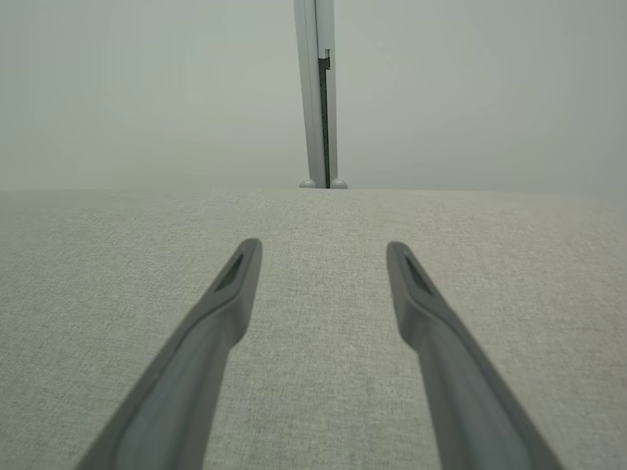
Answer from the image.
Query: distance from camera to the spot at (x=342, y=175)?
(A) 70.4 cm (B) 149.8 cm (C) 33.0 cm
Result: (A)
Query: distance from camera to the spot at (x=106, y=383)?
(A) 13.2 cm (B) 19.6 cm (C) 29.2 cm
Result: (B)
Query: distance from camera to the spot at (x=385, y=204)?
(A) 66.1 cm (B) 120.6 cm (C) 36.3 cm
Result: (C)
